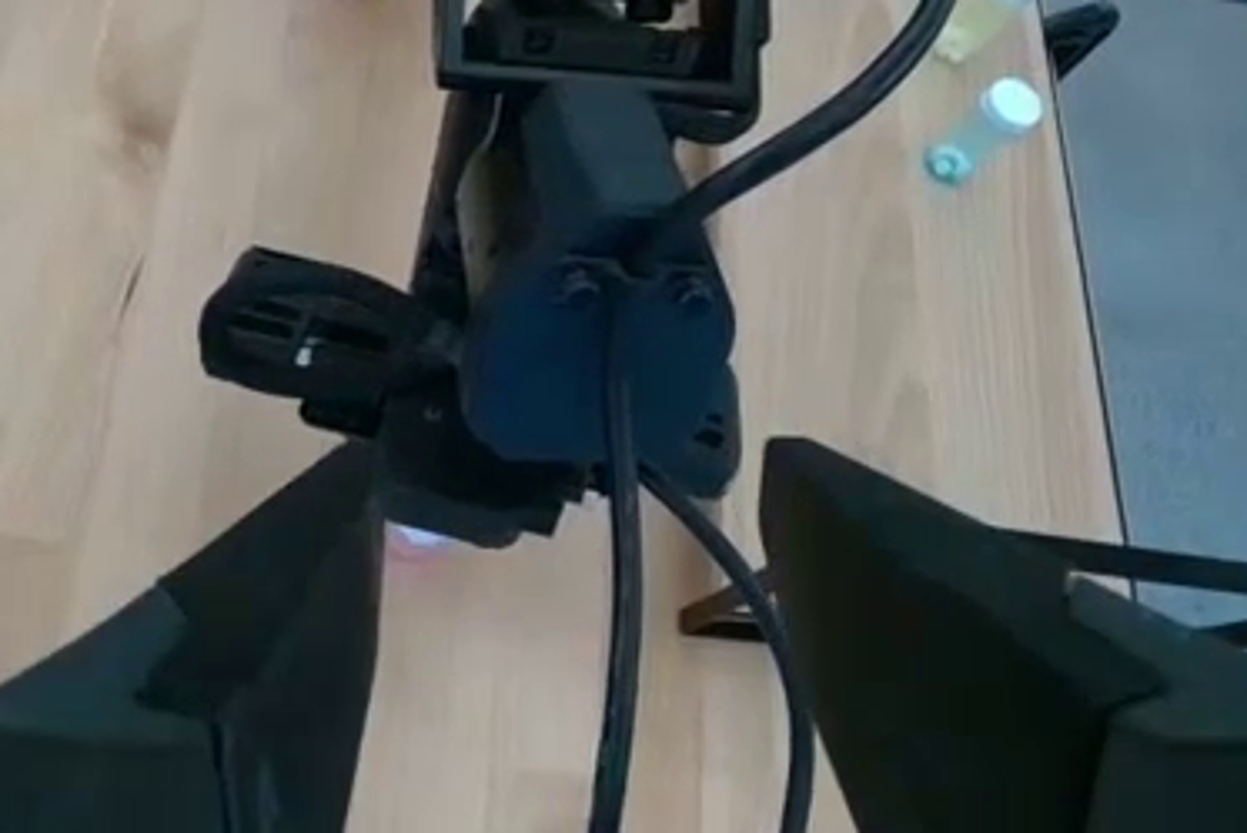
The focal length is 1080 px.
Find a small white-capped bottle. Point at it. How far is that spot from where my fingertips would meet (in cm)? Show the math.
Where the fingertips would meet: at (573, 494), depth ≈ 10.9 cm
Small white-capped bottle: at (1007, 115), depth ≈ 51.5 cm
Forward = object depth − fingertip depth = 51.5 − 10.9 = 40.6 cm
Right of the fingertips ≈ 24.8 cm
Down from the fingertips ≈ -11.2 cm
Total distance = √(forward² + right² + down²) = √(40.6² + 24.8² + (-11.2)²) = 48.9 cm
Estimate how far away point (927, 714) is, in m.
0.074
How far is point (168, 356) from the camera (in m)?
0.512
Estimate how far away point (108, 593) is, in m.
0.466
